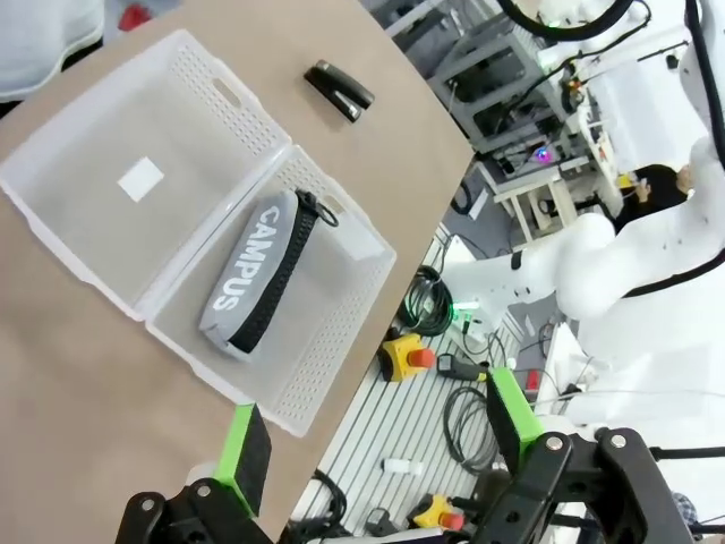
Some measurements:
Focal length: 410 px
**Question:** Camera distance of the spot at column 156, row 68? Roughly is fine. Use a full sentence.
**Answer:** The z-distance from the camera to the spot at column 156, row 68 is 43 cm.

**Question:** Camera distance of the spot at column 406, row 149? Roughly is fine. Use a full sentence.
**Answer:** The z-distance from the camera to the spot at column 406, row 149 is 75 cm.

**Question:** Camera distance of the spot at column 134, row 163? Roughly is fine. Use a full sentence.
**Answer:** The z-distance from the camera to the spot at column 134, row 163 is 42 cm.

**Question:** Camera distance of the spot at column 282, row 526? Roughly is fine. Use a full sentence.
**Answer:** The z-distance from the camera to the spot at column 282, row 526 is 46 cm.

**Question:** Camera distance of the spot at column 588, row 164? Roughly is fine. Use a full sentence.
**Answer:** The z-distance from the camera to the spot at column 588, row 164 is 236 cm.

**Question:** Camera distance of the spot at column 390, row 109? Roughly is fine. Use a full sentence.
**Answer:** The z-distance from the camera to the spot at column 390, row 109 is 75 cm.

